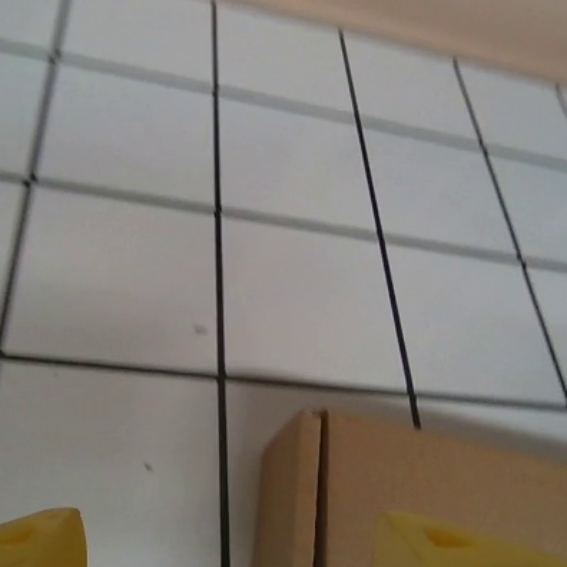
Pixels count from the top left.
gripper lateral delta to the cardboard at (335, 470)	Right 0.04m
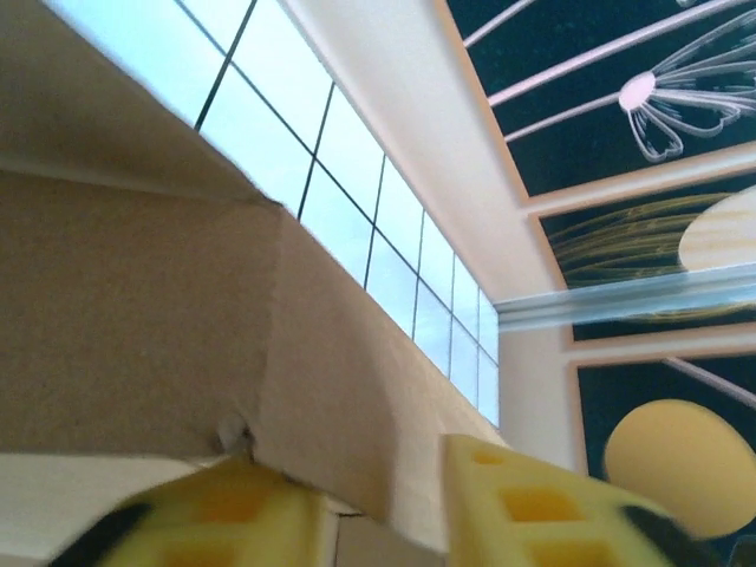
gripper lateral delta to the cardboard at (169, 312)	Left 0.03m
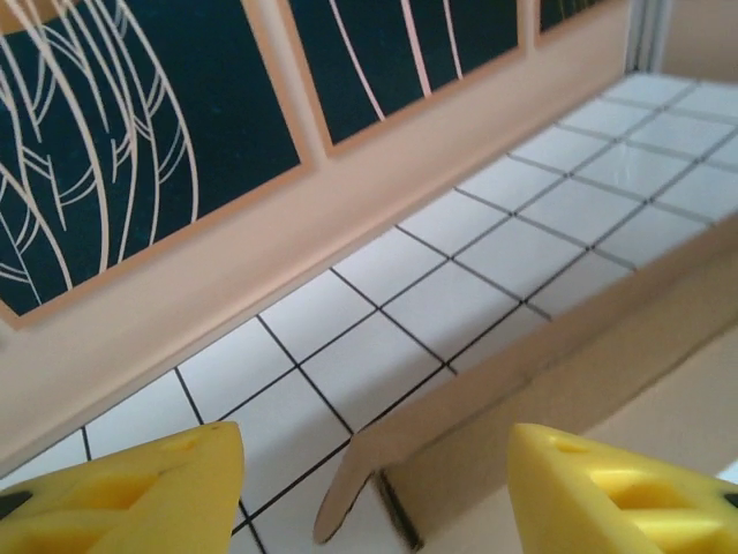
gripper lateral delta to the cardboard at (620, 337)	Right 0.10m
